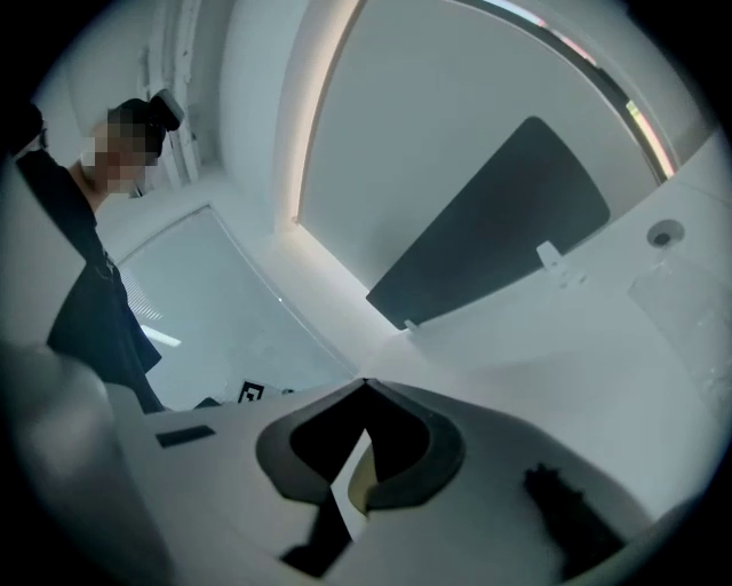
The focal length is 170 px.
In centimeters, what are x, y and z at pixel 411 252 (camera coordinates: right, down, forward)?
(12.2, -11.9, 48.1)

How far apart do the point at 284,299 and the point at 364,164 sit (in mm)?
785

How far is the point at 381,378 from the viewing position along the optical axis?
582 mm

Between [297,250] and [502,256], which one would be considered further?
[297,250]

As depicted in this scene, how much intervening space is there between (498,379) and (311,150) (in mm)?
1048

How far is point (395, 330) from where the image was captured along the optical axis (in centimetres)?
104.4

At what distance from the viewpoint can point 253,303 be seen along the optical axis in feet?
2.783

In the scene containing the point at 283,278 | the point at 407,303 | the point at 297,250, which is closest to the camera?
the point at 407,303

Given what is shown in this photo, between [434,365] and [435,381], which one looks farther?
[434,365]

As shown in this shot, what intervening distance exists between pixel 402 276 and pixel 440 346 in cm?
25.1

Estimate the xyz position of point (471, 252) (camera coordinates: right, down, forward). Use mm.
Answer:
(246, -98, 370)

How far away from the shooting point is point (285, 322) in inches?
34.62

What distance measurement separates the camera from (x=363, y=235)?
81.1cm

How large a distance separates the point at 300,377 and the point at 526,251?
99.5 cm

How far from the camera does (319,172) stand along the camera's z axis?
72.1cm

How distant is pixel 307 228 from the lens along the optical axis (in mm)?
1068

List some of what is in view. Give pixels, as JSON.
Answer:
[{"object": "apex", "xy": [366, 383]}]

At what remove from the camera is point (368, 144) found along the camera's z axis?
51.3 cm
